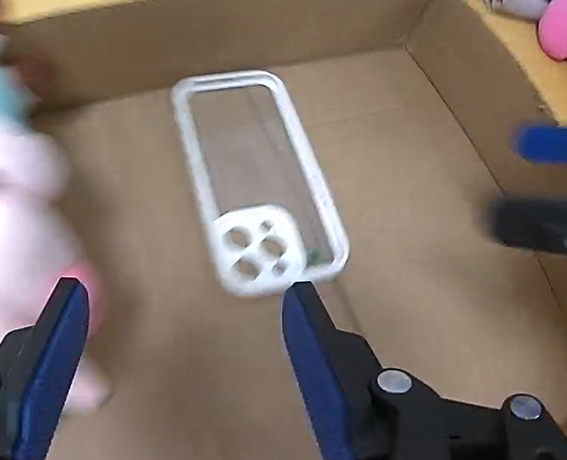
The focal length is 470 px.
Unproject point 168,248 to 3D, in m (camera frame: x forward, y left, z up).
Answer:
(0.356, 0.089, -0.016)

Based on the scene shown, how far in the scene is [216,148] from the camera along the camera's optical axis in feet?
1.310

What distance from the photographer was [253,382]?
1.082 feet

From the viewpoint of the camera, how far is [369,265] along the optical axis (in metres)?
0.395

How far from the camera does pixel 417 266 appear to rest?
16.07 inches

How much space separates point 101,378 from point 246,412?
10.6 centimetres

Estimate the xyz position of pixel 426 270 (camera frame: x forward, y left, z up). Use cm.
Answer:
(40.9, -13.1, -4.0)

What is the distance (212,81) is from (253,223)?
155mm

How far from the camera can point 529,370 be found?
1.302 feet

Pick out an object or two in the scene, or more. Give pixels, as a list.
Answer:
- cardboard box (242, 20)

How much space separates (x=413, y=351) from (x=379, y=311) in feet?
0.153

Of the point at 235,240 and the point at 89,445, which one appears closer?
the point at 89,445

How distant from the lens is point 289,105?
1.448ft

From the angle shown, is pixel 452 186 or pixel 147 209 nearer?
pixel 147 209

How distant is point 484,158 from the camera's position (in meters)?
0.493

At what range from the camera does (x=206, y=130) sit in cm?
40.5

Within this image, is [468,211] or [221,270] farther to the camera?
[468,211]

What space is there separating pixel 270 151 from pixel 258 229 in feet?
0.261
